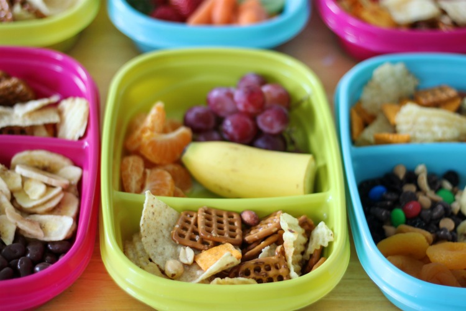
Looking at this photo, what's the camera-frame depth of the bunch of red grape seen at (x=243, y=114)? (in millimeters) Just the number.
568

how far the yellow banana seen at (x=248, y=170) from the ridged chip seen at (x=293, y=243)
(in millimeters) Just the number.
81

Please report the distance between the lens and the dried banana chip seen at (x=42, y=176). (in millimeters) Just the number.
512

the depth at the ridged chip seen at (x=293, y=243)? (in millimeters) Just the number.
480

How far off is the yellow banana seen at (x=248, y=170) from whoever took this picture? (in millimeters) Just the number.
541

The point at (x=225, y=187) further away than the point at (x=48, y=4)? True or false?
False.

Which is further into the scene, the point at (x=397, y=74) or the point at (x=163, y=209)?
point at (x=397, y=74)

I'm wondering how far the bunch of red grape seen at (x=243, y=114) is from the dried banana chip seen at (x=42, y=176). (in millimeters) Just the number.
156

